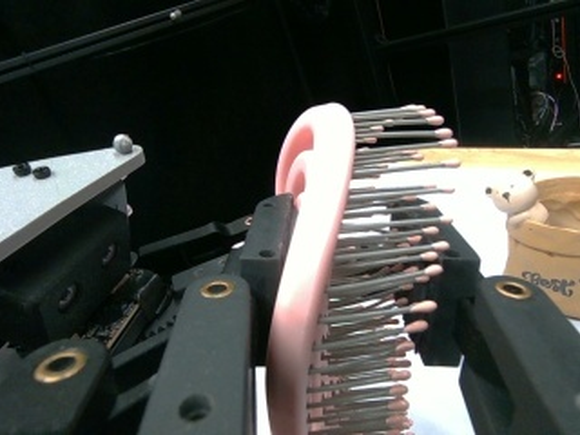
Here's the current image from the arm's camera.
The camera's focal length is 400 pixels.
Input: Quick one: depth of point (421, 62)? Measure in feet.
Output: 4.7 ft.
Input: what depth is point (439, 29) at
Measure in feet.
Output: 4.0 ft.
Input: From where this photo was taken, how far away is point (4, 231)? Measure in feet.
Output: 0.4 ft.
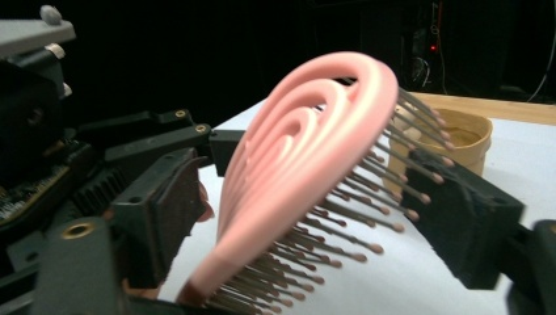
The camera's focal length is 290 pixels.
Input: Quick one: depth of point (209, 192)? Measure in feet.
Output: 1.2 ft.
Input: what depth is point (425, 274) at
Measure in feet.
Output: 0.7 ft.
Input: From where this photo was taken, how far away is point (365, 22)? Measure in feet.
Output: 4.5 ft.
